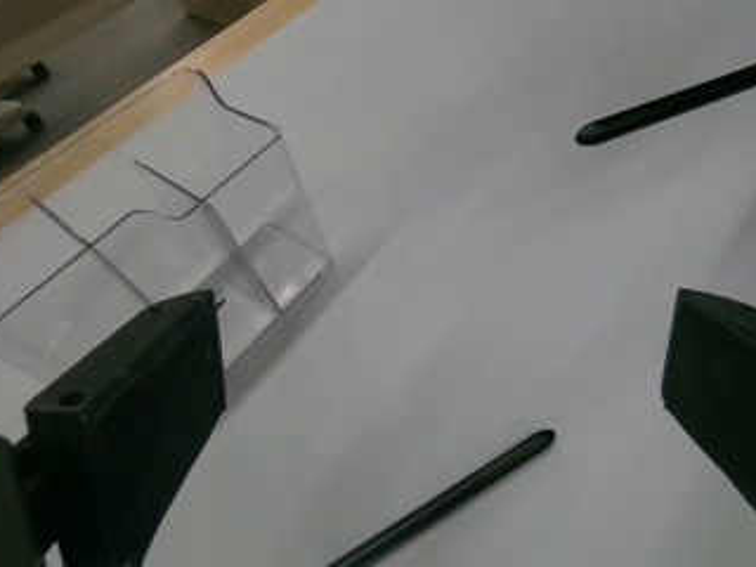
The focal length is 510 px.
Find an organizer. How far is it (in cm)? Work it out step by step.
Position in the image: (218, 220)
Edges: (3, 358), (289, 158)
Apparent size = √((289 - 3)² + (358 - 158)²) = 349 px
Actual size ≈ 12.4 cm
Depth = focal length · actual size / apparent size = 510 · 12.4 / 349 = 18.1 cm
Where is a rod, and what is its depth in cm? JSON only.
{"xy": [433, 511], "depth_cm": 19.0}
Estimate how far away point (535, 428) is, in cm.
20.5
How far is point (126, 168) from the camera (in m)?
0.223
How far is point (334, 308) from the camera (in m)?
0.258
